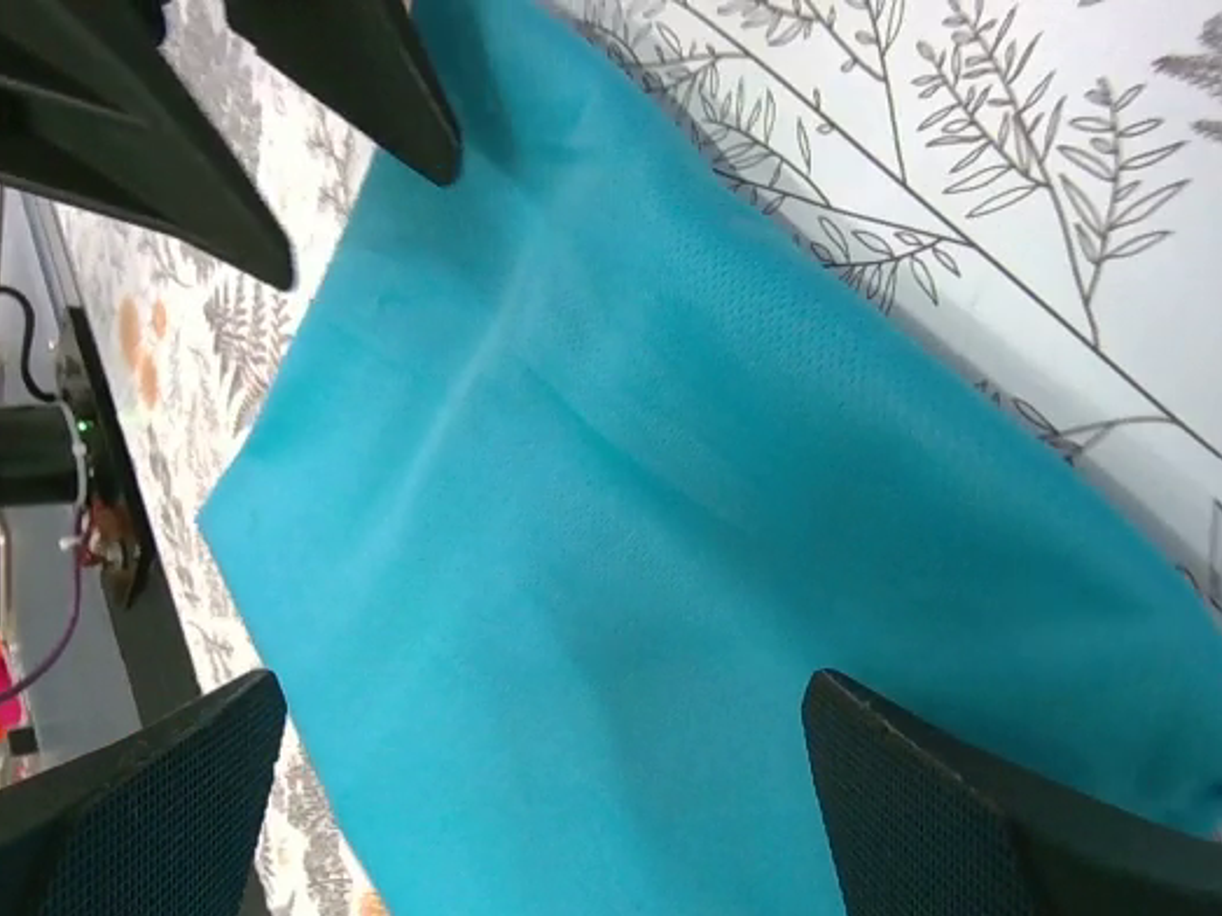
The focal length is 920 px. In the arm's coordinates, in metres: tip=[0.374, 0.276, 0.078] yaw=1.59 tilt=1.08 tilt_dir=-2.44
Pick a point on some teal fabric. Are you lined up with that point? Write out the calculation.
Teal fabric: at (587, 473)
Going straight down, the gripper lands at: (733, 650)
Gap right in the image ≈ -0.038 m
Gap up in the image ≈ 0.034 m
Image right, in the arm's axes = (cos(yaw), sin(yaw)) = (cos(1.59), sin(1.59)) = (-0.019, 1.000)
Image up, in the arm's axes = (-sin(yaw), cos(yaw)) = (-1.000, -0.019)
Move = gap right × image right + gap up × image up = -0.038 × (-0.019, 1.000) + 0.034 × (-1.000, -0.019) = (-0.033, -0.039) m
New position = tip + move = (0.374, 0.276) + (-0.033, -0.039) = (0.341, 0.237) m
Length of the move = √((-0.033)² + (-0.039)²) = 0.051 m
Lined up (within 0.02 m)? 0.051 ≥ 0.02, so no
